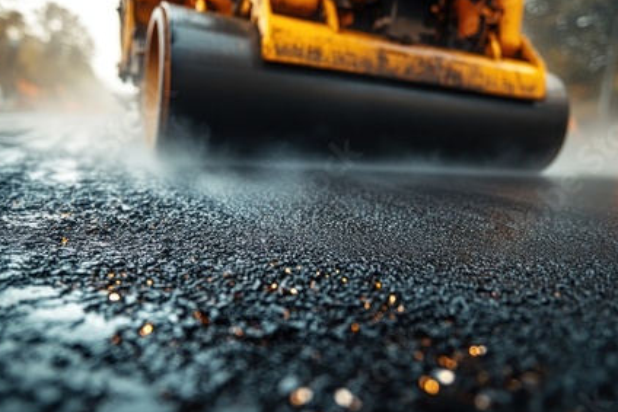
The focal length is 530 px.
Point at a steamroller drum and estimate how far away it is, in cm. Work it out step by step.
Position in the image: (325, 105)
Edge pixels: (145, 76), (561, 143)
Size in pixels = sqrt((561 - 145)^2 + (143 - 76)^2) = 421 px
Actual size ≈ 160.0 cm
Depth = focal length * actual size / size in pixels = 530 * 160.0 / 421 = 201.4 cm
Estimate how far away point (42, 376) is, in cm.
140.9
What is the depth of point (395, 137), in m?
2.088
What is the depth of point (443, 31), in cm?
223.5
